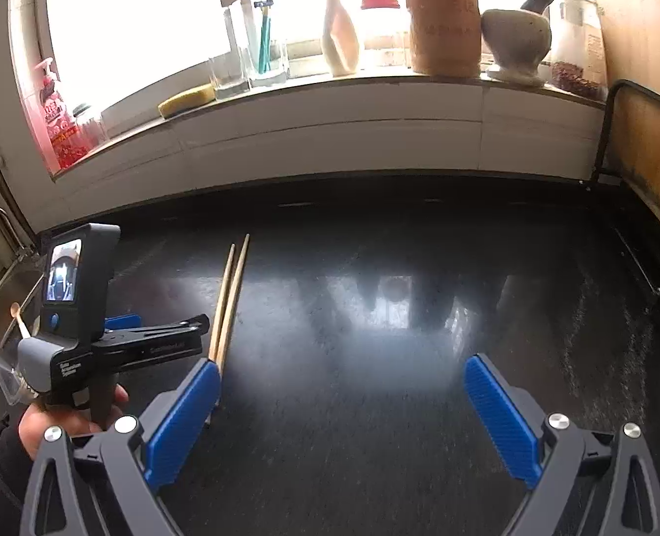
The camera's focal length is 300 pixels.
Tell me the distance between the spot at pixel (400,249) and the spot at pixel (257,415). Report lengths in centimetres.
23.3 centimetres
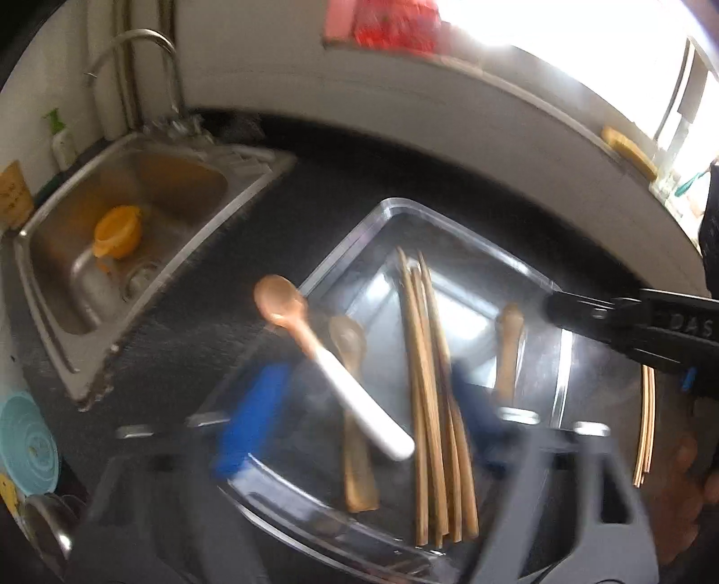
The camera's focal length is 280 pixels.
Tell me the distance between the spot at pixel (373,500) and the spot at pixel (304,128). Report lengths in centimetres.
46.2 centimetres
